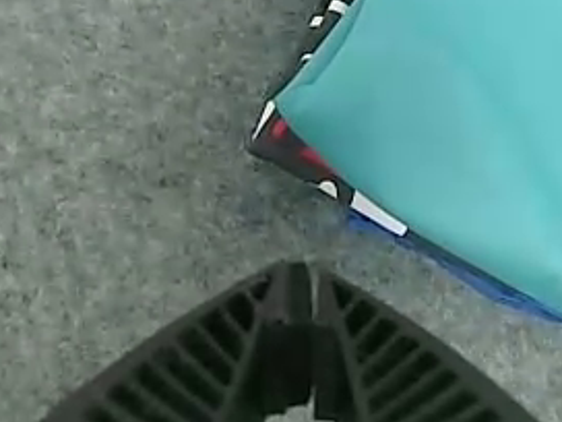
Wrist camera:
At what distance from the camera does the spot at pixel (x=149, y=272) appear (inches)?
around 13 inches
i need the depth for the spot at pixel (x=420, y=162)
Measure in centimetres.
around 28 centimetres
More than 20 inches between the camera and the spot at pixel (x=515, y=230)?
no
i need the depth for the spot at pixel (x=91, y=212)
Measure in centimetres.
around 32 centimetres
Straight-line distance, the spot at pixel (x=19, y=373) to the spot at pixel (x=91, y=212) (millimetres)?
around 55 millimetres
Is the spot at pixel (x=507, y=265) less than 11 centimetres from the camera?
no
